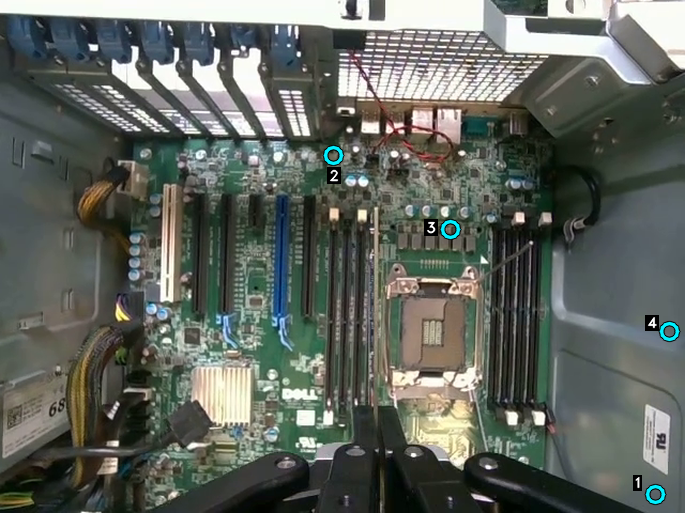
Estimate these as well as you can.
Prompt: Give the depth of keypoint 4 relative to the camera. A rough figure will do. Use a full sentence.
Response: The photo places keypoint 4 at a depth of 21cm.

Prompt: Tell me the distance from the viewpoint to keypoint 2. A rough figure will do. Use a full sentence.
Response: In camera coordinates, keypoint 2 has a depth of 32cm.

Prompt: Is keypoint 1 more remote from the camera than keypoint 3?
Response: no

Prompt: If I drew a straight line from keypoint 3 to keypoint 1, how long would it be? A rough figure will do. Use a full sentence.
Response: The real-world distance between keypoint 3 and keypoint 1 is approximately 20cm.

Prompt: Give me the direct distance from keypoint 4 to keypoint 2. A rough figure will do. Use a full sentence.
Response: Measured point to point, keypoint 4 and keypoint 2 are 24cm apart.

